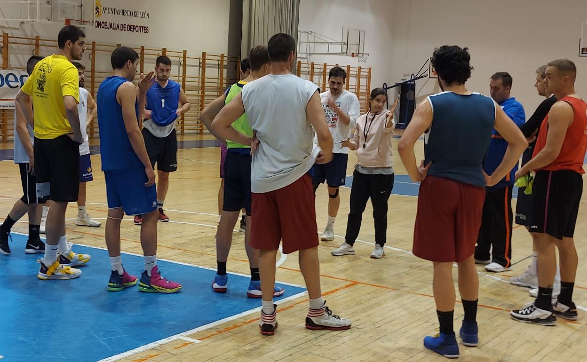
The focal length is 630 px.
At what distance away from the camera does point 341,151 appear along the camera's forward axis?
6383 millimetres

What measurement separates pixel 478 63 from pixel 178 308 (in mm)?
23136

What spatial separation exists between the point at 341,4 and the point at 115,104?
20585 mm

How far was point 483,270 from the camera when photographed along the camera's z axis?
561 cm

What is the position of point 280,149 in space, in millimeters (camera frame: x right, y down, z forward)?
(-77, -186, 3746)

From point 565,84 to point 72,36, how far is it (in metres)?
3.57

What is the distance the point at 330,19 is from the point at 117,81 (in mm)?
19847

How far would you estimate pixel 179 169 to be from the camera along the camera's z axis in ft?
38.7

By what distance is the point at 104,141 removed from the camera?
4.46 m

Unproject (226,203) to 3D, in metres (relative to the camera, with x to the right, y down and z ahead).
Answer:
(-0.49, 0.16, 4.58)

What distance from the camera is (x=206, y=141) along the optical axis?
17594mm

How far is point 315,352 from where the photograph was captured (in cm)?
357

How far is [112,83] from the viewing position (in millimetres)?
4328

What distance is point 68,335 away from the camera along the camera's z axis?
12.1ft

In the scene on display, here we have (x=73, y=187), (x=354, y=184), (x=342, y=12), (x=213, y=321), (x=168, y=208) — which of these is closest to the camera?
(x=213, y=321)

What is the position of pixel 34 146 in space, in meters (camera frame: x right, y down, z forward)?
(-2.02, -0.27, 4.91)

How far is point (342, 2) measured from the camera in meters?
23.9

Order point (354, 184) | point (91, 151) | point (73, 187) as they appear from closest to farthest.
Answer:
point (73, 187)
point (354, 184)
point (91, 151)

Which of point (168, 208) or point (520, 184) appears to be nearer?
point (520, 184)

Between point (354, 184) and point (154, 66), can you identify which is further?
point (154, 66)

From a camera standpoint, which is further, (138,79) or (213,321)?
(138,79)

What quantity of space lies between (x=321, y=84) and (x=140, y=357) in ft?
67.2

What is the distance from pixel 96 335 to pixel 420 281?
2672 mm
